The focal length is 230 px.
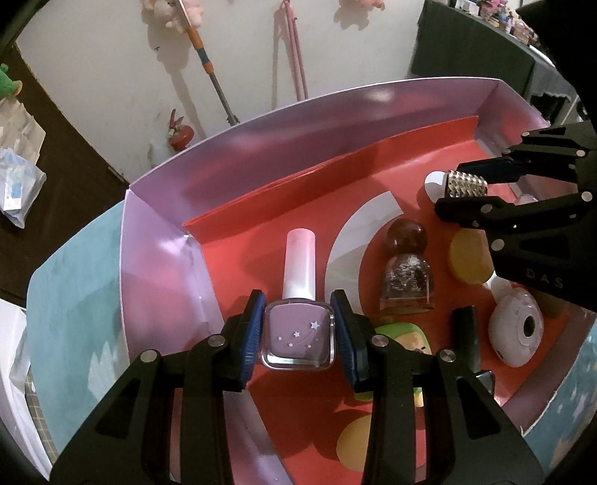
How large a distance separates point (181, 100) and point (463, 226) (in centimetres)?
111.2

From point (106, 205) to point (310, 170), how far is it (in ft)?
3.779

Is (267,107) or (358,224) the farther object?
(267,107)

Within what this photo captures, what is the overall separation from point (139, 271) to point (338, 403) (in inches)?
5.04

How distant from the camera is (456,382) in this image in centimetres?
5.0

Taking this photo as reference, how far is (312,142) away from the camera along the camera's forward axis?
128 millimetres

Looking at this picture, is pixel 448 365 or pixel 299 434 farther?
pixel 299 434

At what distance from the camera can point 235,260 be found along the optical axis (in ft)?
0.482

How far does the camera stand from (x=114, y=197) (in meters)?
0.894

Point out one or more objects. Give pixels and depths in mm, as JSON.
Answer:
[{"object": "pale pink cap", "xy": [300, 264], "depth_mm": 121}, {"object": "red floor", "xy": [261, 255], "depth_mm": 146}, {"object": "brown ball cap", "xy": [406, 235], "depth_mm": 117}]

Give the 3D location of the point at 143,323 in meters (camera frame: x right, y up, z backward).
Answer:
(-0.069, -0.039, -0.082)

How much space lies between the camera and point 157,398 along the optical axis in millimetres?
48

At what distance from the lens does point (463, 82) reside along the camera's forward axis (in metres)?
0.111

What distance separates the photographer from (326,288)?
13.4cm

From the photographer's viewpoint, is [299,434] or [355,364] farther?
[299,434]

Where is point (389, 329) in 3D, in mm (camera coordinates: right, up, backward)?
(45, -44, -97)

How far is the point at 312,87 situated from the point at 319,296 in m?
1.188

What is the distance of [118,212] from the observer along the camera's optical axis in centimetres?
19.0
